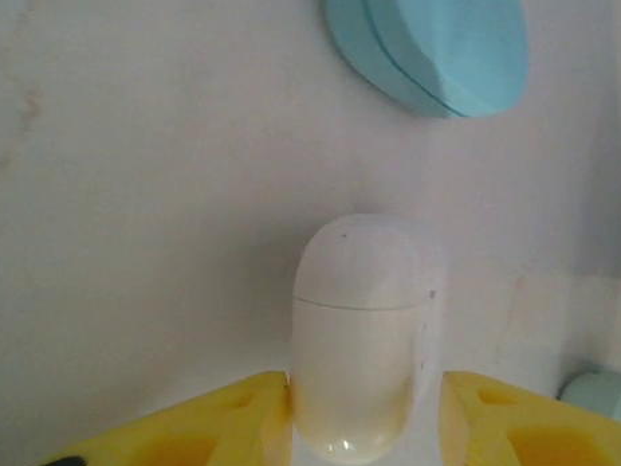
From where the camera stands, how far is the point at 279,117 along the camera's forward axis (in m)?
0.115

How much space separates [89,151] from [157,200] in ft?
0.048

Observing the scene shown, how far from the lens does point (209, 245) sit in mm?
107

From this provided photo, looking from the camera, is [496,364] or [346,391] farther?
[496,364]

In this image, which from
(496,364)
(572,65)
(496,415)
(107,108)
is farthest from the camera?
(572,65)

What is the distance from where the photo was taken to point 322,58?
0.122m

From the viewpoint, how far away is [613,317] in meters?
0.258

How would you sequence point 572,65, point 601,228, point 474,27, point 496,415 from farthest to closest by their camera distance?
point 601,228, point 572,65, point 474,27, point 496,415

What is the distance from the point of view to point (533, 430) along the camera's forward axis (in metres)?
0.069

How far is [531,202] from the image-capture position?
0.634 ft

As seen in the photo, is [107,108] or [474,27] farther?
[474,27]

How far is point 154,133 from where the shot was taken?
98mm

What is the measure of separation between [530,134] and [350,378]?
14.2cm

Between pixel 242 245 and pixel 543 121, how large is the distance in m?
0.143

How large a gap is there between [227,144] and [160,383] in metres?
0.047

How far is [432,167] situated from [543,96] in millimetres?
78

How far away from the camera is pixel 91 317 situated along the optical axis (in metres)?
0.093

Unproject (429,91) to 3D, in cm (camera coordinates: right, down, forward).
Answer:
(2.8, -3.3, 12.0)

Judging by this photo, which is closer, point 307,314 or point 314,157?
point 307,314

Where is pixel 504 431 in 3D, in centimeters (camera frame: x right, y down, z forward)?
(2.6, 2.6, 6.8)

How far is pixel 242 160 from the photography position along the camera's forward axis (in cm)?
11.0

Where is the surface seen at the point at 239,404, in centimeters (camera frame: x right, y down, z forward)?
(-1.0, 2.6, 8.2)

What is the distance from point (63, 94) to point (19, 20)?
0.040 feet
